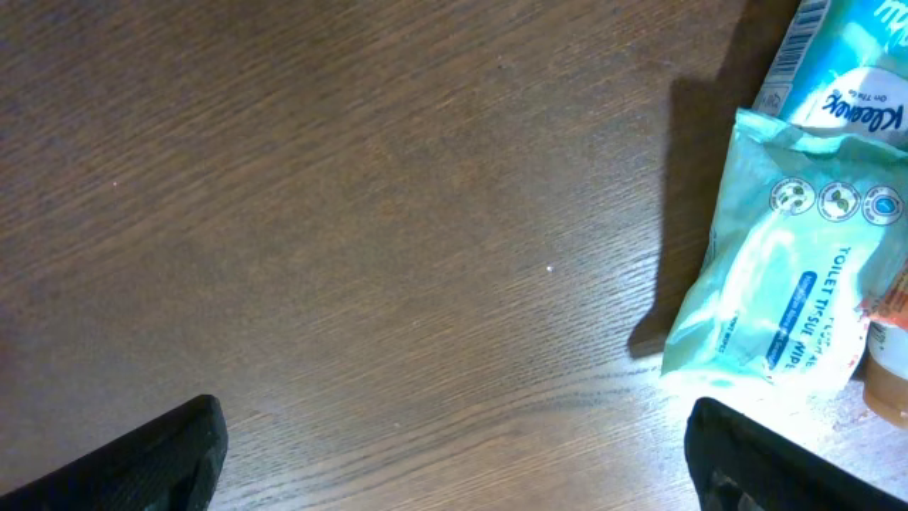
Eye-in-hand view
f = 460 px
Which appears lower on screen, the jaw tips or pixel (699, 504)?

Pixel (699, 504).

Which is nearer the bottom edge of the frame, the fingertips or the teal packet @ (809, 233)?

The fingertips.

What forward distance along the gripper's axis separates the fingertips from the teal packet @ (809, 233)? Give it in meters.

Roughly 0.086 m.

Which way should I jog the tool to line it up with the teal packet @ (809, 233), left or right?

Right.

